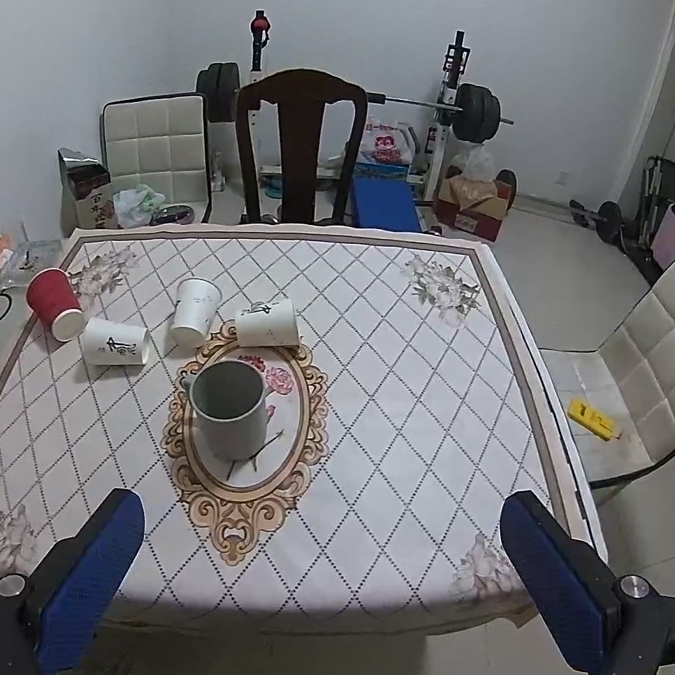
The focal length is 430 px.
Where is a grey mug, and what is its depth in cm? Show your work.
Location: (228, 391)
Endpoints: (215, 362), (254, 455)
Apparent size = sqrt((254 - 215)^2 + (455 - 362)^2) = 101 px
Physical size ≈ 11.9 cm
Distance = focal length * physical size / apparent size = 430 * 11.9 / 101 = 50.7 cm
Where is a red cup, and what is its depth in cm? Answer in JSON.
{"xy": [50, 294], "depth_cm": 58.8}
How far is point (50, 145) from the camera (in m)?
0.97
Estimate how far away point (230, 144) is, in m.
2.23
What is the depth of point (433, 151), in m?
2.14
